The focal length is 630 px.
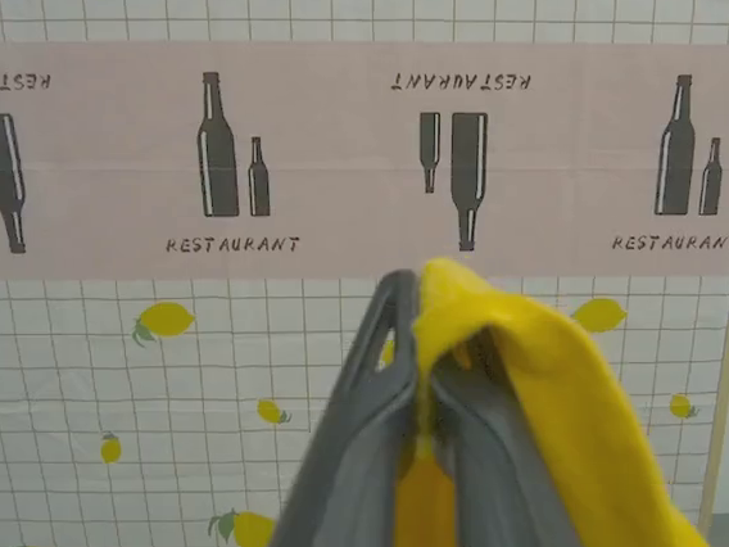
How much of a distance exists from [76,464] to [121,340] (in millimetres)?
211

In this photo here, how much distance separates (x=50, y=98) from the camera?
2.504 ft

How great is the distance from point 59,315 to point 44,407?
0.474 feet

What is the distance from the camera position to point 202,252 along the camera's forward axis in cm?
82.1

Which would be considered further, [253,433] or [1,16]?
[253,433]

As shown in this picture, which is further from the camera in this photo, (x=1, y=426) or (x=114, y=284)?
(x=1, y=426)

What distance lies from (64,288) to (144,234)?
13.3 cm

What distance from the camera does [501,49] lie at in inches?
28.97

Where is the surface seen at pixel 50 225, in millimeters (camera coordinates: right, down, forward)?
(-399, -62, 812)

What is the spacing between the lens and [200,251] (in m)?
0.820

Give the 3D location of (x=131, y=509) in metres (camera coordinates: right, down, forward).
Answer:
(-0.342, 0.346, 0.946)

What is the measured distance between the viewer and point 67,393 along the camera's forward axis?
0.887 meters

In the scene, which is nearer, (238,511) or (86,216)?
(86,216)

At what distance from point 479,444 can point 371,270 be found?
750mm

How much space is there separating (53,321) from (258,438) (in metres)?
0.319

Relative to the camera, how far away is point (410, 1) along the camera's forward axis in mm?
722

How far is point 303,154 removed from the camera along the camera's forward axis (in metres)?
0.779

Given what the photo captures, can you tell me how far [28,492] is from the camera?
3.085 feet

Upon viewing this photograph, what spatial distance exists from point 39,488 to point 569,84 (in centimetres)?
92.8

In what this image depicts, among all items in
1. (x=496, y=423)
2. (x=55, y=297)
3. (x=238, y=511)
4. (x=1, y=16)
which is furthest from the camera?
(x=238, y=511)

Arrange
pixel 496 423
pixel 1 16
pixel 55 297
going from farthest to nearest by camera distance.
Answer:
pixel 55 297, pixel 1 16, pixel 496 423

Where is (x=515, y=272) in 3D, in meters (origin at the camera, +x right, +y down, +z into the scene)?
(0.201, -0.002, 0.821)

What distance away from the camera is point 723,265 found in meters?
0.811
